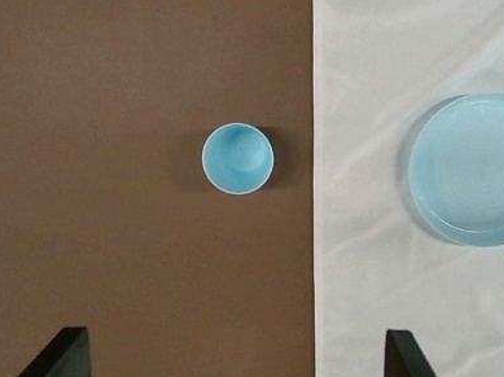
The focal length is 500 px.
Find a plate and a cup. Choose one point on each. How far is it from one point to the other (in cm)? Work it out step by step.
Plate: pixel (487, 170), depth ~ 59.9 cm
Cup: pixel (237, 158), depth ~ 61.0 cm
Difference across the image ~ 30.0 cm
Depth difference = 61.0 - 59.9 = 1.1 cm
Straight-line distance = sqrt(difference across the image**2 + depth difference**2) = sqrt(30.0**2 + 1.1**2) = 30.0 cm
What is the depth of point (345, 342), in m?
0.641
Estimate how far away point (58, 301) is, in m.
0.654
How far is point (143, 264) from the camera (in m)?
0.642
